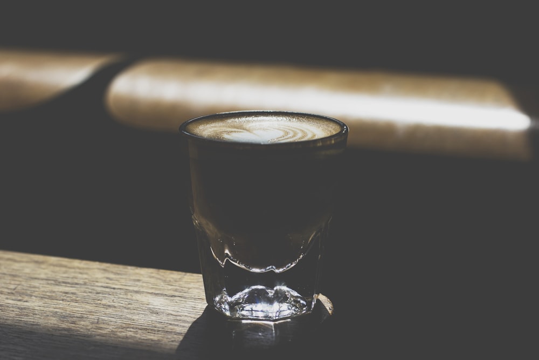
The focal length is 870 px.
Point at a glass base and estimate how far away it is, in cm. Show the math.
Position in the image: (262, 304)
Edges: (214, 303), (308, 303)
Size in pixels = 308 − 214 = 94 px
Physical size ≈ 4.6 cm
Distance from the camera = focal length × physical size / size in pixels = 870 × 4.6 / 94 = 42.6 cm
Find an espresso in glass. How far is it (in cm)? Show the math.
Position in the image: (262, 208)
Edges: (259, 319), (267, 112)
Size in pixels = √((267 − 259)² + (319 − 112)²) = 207 px
Physical size ≈ 9.8 cm
Distance from the camera = focal length × physical size / size in pixels = 870 × 9.8 / 207 = 41.2 cm
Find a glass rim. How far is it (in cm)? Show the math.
Position in the image: (266, 145)
Edges: (179, 129), (347, 133)
Size in pixels = √((347 − 179)² + (133 − 129)²) = 168 px
Physical size ≈ 7.6 cm
Distance from the camera = focal length × physical size / size in pixels = 870 × 7.6 / 168 = 39.4 cm
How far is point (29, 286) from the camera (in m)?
0.466
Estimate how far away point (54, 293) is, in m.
0.458
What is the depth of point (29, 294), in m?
0.458
